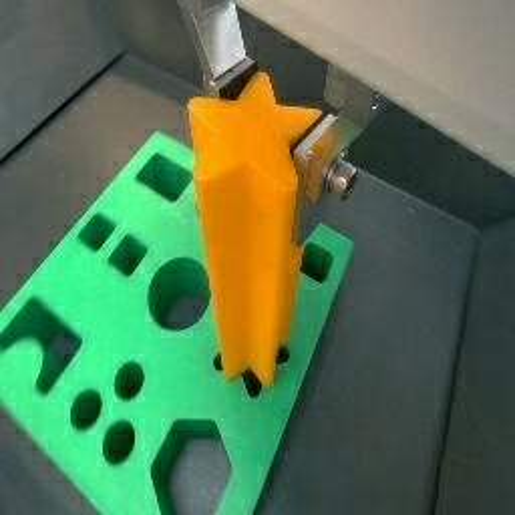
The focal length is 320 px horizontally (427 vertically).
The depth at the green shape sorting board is 24cm.
